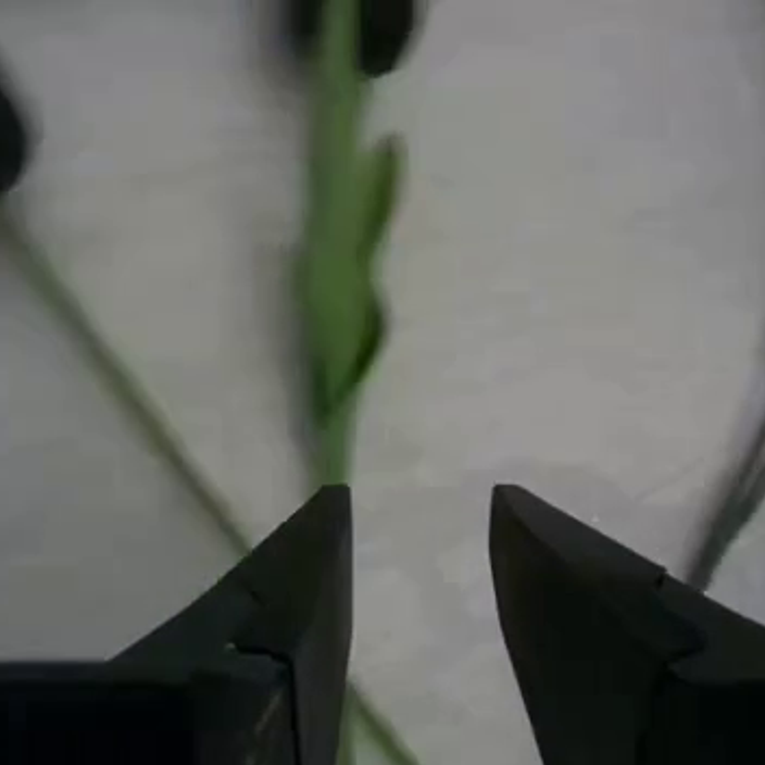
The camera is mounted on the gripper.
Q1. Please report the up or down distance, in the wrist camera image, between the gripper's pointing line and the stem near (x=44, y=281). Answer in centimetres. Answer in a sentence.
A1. Measured in the wrist cam image, the stem near (x=44, y=281)'s vertical distance from the end effector's aim line is 2.6 cm up.

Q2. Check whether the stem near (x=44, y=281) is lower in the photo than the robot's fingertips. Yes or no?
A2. No.

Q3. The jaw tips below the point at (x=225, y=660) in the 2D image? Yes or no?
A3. No.

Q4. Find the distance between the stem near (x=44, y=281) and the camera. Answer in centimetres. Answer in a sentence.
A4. From the lens, the stem near (x=44, y=281) is about 15.8 cm away.

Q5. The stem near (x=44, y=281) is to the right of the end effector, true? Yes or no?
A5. No.

